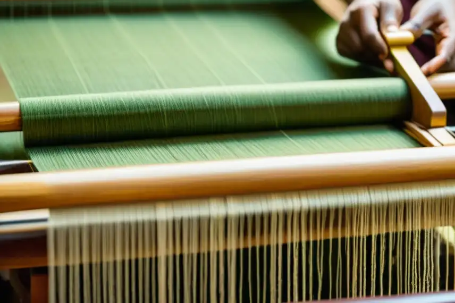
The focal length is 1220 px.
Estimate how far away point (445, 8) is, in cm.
172.4
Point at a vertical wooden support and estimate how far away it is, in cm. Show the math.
Location: (416, 82)
Opposite edges: (392, 32), (436, 126)
Size in pixels = √((436 - 392)² + (126 - 32)²) = 104 px
Physical size ≈ 13.7 cm
Distance from the camera = focal length · physical size / size in pixels = 1220 · 13.7 / 104 = 160.7 cm
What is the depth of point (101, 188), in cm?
133.5
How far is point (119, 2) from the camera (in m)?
2.089
